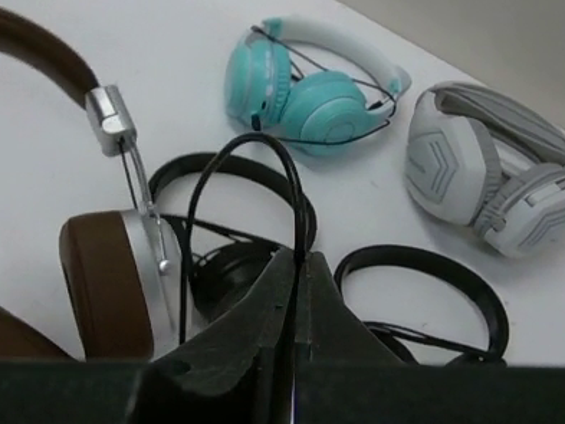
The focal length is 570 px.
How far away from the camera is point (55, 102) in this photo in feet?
1.780

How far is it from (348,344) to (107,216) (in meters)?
0.196

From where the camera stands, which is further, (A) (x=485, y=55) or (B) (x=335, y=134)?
(A) (x=485, y=55)

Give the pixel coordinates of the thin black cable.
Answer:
(256,138)

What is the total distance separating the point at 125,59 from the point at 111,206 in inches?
7.29

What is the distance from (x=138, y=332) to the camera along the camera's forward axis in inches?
9.50

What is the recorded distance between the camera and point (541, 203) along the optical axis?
1.500 ft

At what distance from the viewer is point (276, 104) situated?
0.522 m

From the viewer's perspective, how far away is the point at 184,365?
0.250 ft

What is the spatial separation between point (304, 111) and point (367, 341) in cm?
44.2

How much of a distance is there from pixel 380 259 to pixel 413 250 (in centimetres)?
3.0

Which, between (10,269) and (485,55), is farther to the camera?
(485,55)

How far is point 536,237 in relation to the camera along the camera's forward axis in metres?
0.475

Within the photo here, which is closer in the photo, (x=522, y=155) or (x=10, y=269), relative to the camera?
(x=10, y=269)

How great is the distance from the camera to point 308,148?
54.2 cm

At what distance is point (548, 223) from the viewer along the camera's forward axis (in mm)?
468

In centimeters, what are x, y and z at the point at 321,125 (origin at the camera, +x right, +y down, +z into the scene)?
(3.6, -7.9, 51.5)

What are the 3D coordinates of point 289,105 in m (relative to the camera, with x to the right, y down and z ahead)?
(0.007, -0.098, 0.520)
